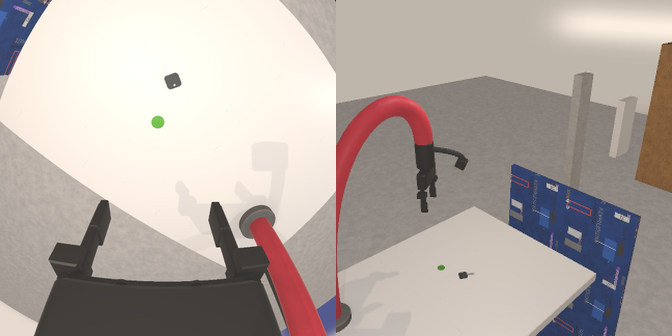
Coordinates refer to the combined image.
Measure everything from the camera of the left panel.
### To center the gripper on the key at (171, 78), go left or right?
Confirmed: right.

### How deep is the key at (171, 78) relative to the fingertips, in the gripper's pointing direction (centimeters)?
Roughly 23 centimeters.

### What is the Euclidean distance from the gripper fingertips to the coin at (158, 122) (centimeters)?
Around 23 centimeters to the coin at (158, 122).

